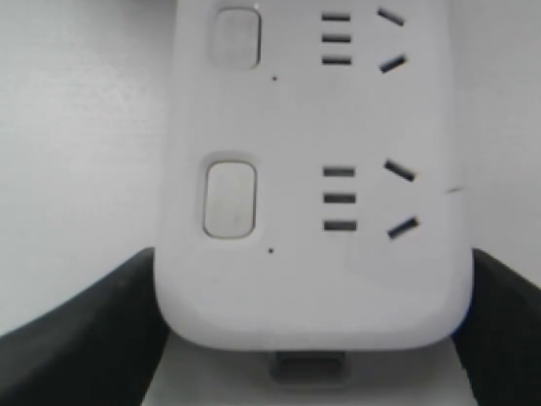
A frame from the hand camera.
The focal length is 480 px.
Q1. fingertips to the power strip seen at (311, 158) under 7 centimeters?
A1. Yes.

